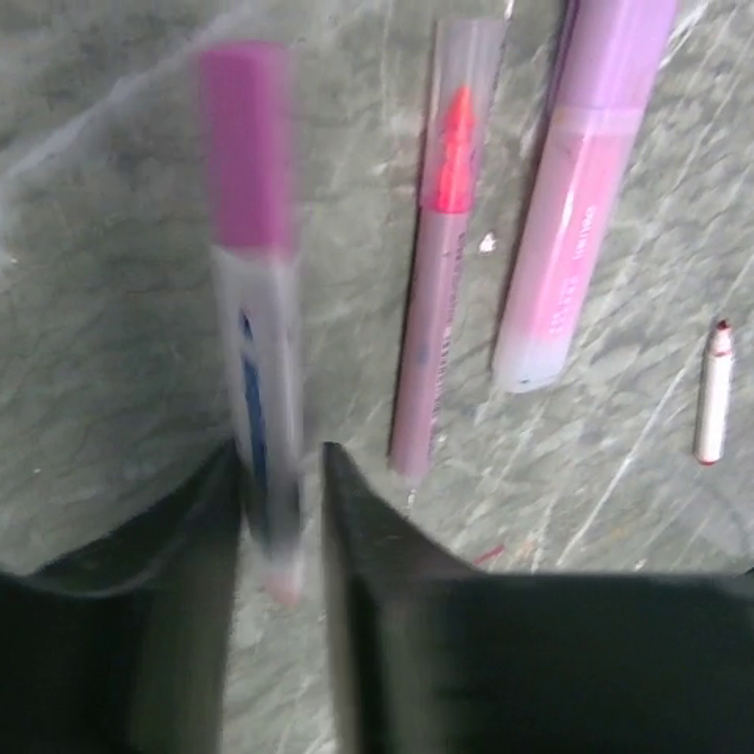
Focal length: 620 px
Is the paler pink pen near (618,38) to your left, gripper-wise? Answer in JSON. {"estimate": false}
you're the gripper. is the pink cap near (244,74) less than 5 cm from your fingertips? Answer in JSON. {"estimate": false}
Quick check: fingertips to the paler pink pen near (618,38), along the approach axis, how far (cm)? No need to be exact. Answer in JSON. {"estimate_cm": 6}
